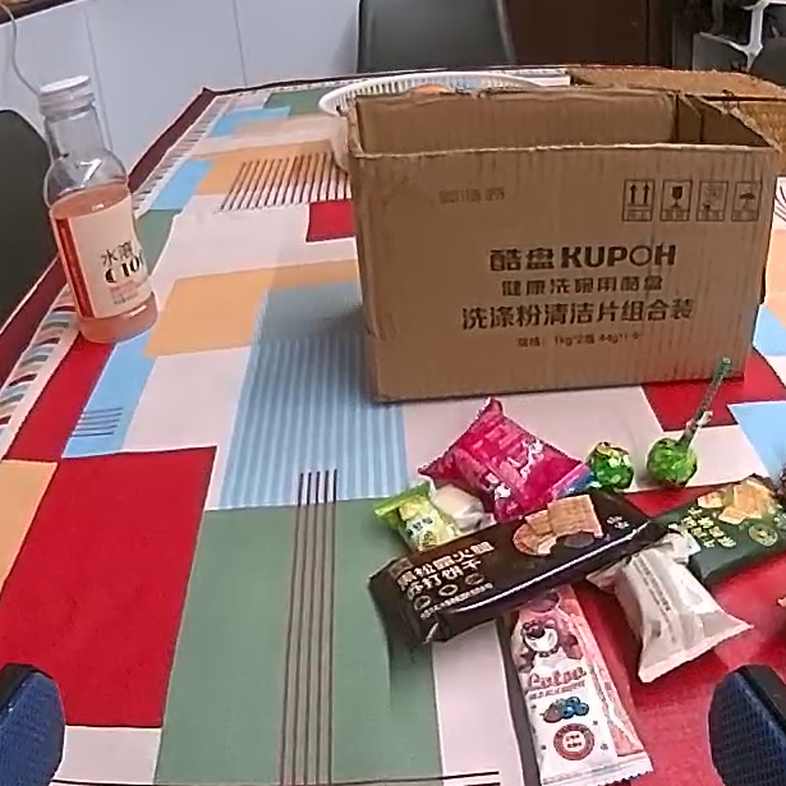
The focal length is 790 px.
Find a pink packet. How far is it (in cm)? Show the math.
Location: (504, 460)
Edge pixels: (481, 501), (532, 432)
Apparent span = √((532 - 481)² + (501 - 432)²) = 86 px
True span ≈ 4.2 cm
Depth = focal length · true span / apparent span = 790 · 4.2 / 86 = 38.6 cm
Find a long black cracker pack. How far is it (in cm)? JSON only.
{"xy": [497, 569], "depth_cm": 31.7}
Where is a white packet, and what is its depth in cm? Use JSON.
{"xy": [670, 601], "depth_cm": 29.4}
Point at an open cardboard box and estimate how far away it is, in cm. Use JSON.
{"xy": [561, 243], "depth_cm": 39.2}
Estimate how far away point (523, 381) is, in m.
0.45
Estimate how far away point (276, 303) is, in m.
0.58
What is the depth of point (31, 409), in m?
0.49
